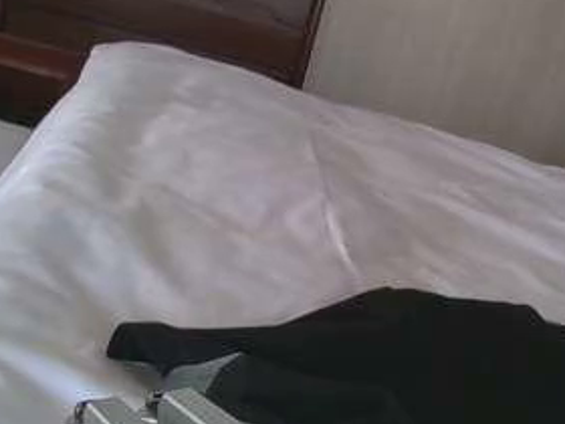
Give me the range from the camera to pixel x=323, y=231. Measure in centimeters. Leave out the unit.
78.0
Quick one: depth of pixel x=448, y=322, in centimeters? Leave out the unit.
58.4
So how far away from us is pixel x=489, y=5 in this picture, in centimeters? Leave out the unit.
356.2
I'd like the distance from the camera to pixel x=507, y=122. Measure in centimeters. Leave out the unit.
373.8
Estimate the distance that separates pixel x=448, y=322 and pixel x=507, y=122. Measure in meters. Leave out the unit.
3.338
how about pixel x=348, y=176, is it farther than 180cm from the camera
no
